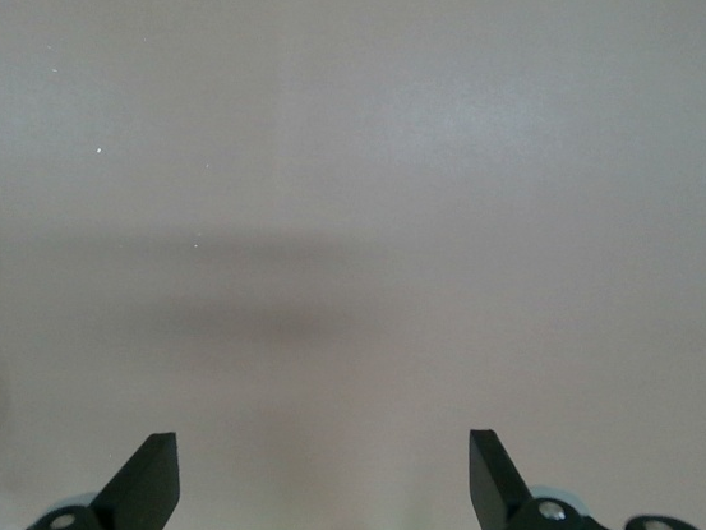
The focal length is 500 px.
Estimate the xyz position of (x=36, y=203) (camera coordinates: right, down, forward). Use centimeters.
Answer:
(-39.1, -7.6, 60.6)

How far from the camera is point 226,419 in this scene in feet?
2.128

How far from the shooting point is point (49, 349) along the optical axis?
2.108ft

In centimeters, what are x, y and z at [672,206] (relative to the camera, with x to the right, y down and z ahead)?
(37.3, -6.9, 56.9)

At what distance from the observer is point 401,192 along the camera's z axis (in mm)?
582

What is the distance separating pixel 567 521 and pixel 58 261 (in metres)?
0.667

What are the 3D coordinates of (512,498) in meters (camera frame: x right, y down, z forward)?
(0.037, 0.054, 0.113)

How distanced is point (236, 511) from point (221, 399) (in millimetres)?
166

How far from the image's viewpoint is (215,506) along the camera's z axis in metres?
0.675

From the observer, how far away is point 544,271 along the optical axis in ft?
1.939

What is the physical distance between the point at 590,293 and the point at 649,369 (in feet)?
0.415

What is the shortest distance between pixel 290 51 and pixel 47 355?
19.50 inches

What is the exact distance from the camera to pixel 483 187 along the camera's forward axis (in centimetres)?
57.6

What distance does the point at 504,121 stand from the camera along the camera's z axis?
1.839 ft

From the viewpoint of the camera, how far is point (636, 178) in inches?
22.25

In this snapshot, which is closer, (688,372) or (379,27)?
(379,27)

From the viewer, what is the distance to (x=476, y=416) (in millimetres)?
631

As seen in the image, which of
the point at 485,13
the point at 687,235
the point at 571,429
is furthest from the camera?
the point at 571,429

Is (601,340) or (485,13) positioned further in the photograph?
(601,340)

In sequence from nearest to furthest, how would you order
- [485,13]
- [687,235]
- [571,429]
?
[485,13], [687,235], [571,429]

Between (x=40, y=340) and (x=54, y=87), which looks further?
(x=40, y=340)

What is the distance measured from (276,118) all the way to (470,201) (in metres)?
0.247

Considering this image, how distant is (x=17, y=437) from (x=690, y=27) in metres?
0.973
